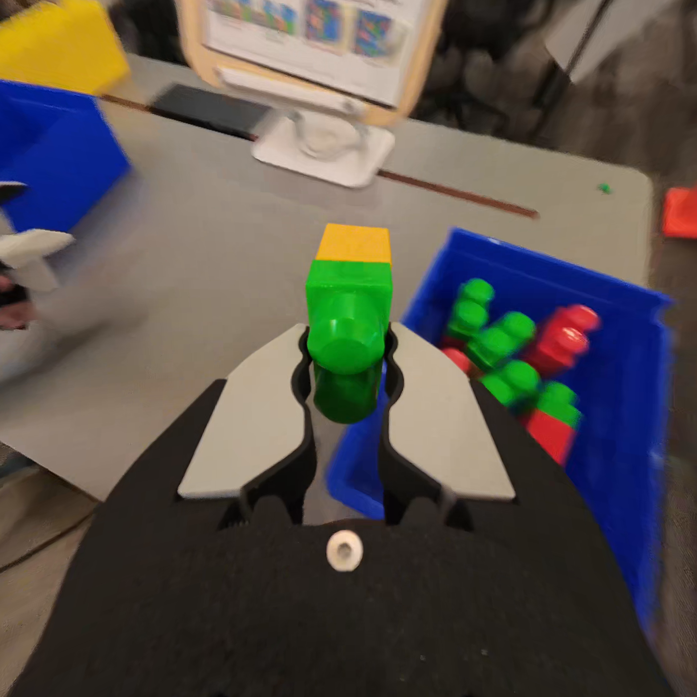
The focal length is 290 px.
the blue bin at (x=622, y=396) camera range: 0.265m
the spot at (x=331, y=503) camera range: 0.299m
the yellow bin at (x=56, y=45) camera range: 0.536m
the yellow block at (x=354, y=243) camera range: 0.127m
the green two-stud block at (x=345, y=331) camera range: 0.093m
